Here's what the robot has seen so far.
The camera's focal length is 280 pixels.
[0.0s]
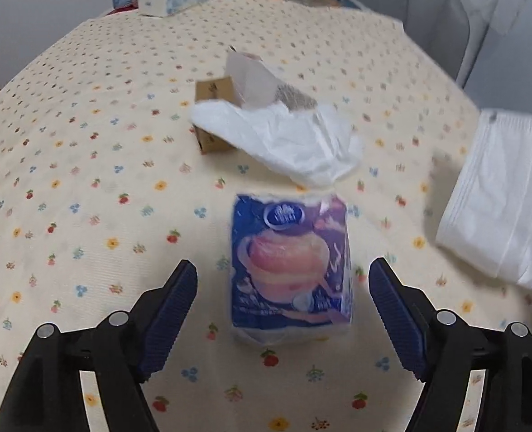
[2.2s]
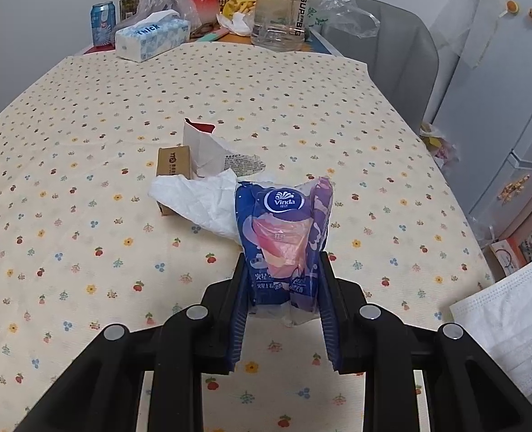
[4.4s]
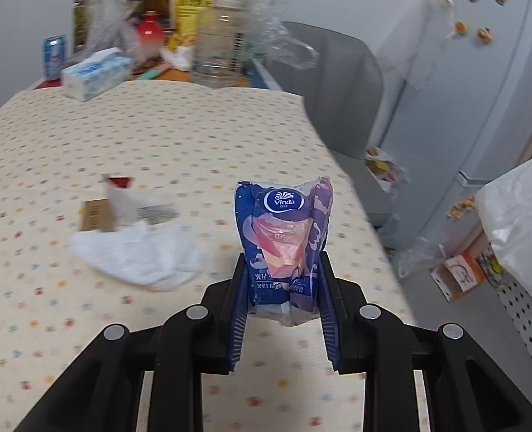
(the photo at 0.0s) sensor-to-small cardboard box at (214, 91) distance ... 0.167m
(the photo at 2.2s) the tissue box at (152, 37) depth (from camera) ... 0.404m
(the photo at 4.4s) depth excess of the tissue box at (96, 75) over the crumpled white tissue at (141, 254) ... 0.215m
